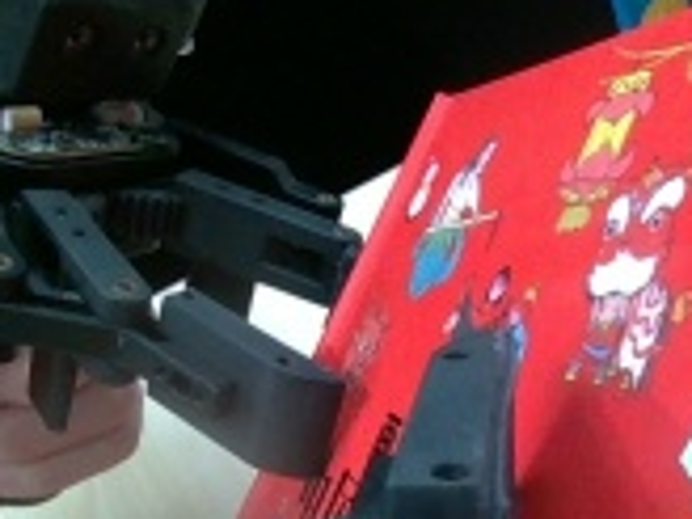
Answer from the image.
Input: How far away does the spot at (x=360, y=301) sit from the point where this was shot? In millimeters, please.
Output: 216 mm
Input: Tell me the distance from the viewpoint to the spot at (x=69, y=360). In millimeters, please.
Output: 223 mm
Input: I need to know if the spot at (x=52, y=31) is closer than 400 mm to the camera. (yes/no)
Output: Yes
